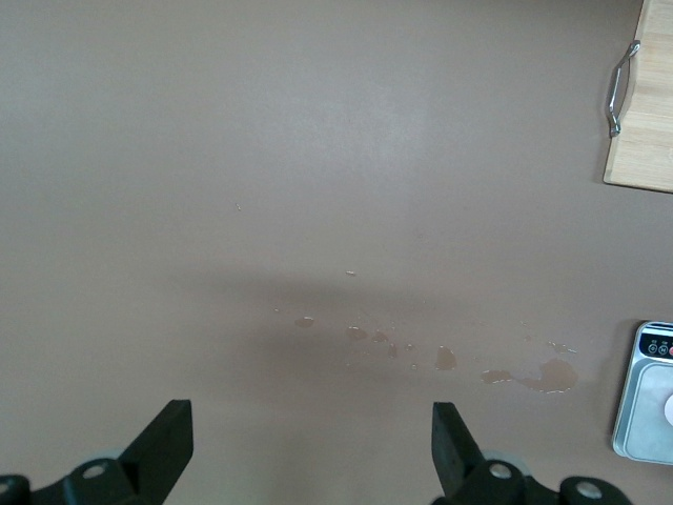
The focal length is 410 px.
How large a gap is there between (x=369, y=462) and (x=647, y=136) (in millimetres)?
594

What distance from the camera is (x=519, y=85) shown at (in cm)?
52.9

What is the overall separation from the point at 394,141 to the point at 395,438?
16.86 inches

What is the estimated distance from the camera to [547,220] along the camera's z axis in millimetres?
554

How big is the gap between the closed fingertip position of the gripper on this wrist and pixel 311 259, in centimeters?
41.0

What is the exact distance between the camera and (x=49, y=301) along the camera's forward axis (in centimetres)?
58.4

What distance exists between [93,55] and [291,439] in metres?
0.601

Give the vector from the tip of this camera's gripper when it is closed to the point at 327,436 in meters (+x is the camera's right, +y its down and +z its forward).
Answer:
(-0.008, 0.205, 0.442)

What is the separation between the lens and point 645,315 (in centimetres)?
57.1

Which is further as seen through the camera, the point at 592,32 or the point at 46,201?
the point at 46,201

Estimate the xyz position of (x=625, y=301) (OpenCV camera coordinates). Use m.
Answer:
(0.402, 0.062, 0.569)

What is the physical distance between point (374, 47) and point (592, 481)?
539mm

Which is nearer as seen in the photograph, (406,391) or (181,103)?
(181,103)

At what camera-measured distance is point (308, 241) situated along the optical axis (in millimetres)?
565

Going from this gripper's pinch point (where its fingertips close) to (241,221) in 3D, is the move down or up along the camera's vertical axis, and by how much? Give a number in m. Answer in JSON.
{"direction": "up", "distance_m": 0.111}

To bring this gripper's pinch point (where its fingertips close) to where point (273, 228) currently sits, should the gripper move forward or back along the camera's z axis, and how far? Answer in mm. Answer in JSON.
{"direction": "forward", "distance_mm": 399}

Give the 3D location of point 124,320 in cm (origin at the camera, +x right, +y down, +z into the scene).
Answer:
(-31.2, 9.2, 58.7)

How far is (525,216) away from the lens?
55.4cm

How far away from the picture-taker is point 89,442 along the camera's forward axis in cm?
61.5

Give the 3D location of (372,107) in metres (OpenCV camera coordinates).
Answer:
(0.044, -0.197, 0.537)

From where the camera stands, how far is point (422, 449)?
23.87 inches

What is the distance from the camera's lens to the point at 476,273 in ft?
1.860

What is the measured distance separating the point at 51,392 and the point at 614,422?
0.838 m

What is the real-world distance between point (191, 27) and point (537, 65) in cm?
45.3
